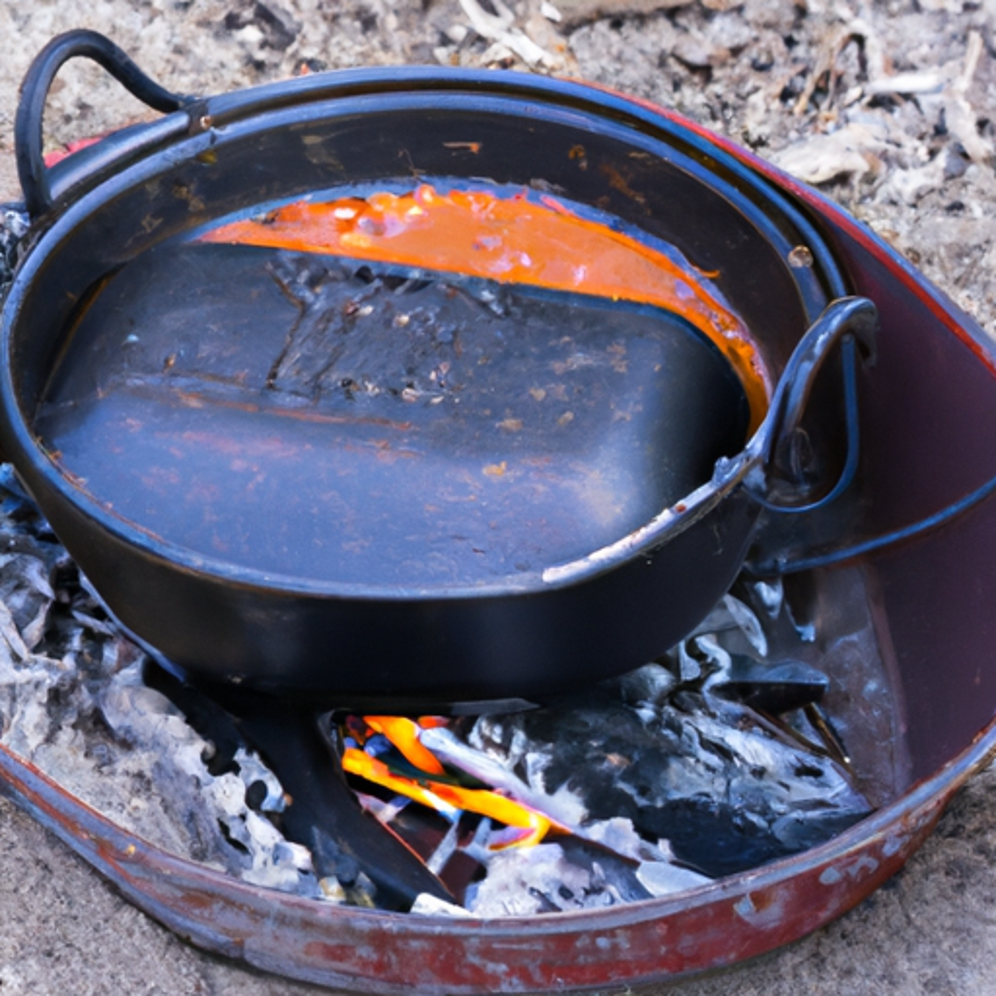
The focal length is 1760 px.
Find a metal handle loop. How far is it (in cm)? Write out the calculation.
Position in the image: (800, 388)
Edges: (773, 510), (853, 298)
Apparent span = sqrt((853 - 773)^2 + (510 - 298)^2) = 227 px
Actual span ≈ 8.0 cm
Distance = focal length * actual span / apparent span = 1760 * 8.0 / 227 = 62.0 cm
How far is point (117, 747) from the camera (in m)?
0.703
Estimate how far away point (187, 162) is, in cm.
72.7
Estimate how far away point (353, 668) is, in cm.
65.2
